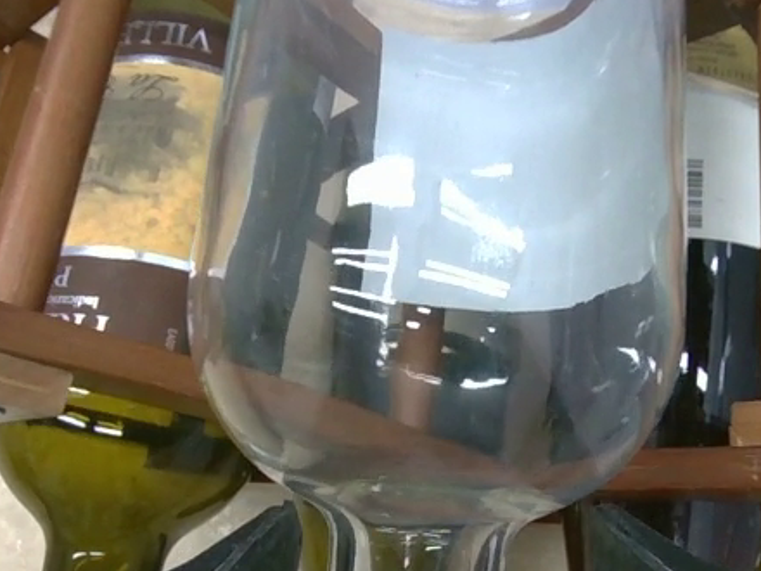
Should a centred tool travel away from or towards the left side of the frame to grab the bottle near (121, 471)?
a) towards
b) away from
a) towards

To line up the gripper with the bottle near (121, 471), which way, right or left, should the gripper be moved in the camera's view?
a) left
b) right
a) left

